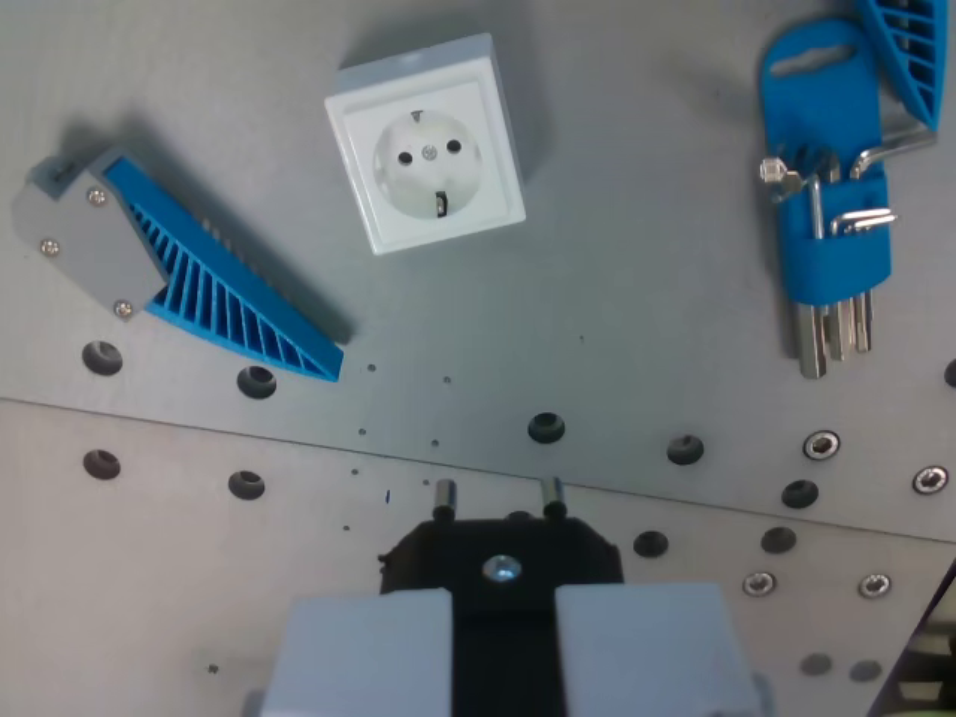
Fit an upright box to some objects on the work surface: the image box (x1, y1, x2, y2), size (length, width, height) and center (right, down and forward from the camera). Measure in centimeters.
- white power socket: [326, 34, 526, 254]; [6.2, 5.9, 5.2]; [-1.7, -8.3, 34.2] cm

